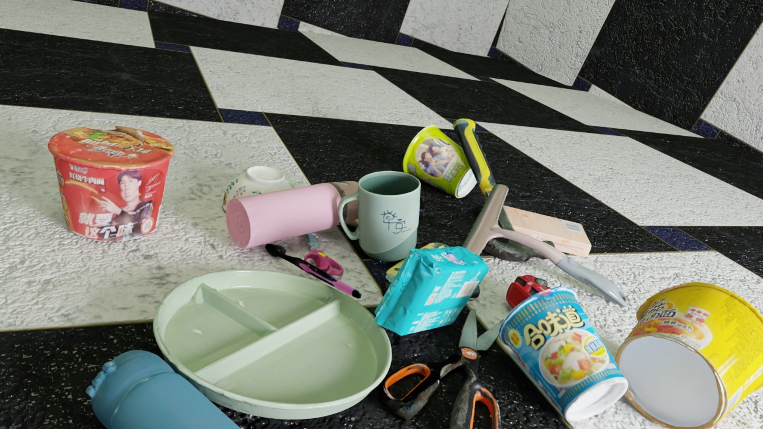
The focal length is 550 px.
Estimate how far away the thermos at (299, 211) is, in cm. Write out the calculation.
Edge pixels: (225, 213), (357, 189)
Physical size across the line of sight: about 18.5 cm
Size in the image = sqrt((357 - 225)^2 + (213 - 189)^2) = 134 px
Distance = focal length * physical size / size in the image = 550 * 18.5 / 134 = 75.9 cm
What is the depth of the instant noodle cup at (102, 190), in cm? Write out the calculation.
Edge pixels: (48, 148), (173, 148)
Physical size across the line of sight: about 15.6 cm
Size in the image = 173 - 48 = 125 px
Distance = focal length * physical size / size in the image = 550 * 15.6 / 125 = 68.6 cm
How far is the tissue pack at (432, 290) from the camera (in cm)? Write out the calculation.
Edge pixels: (459, 246), (402, 335)
Physical size across the line of sight: about 11.8 cm
Size in the image = sqrt((459 - 402)^2 + (335 - 246)^2) = 106 px
Distance = focal length * physical size / size in the image = 550 * 11.8 / 106 = 61.2 cm
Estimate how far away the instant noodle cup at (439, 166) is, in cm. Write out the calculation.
Edge pixels: (406, 148), (476, 183)
Physical size across the line of sight: about 14.9 cm
Size in the image = sqrt((476 - 406)^2 + (183 - 148)^2) = 78 px
Distance = focal length * physical size / size in the image = 550 * 14.9 / 78 = 105.1 cm
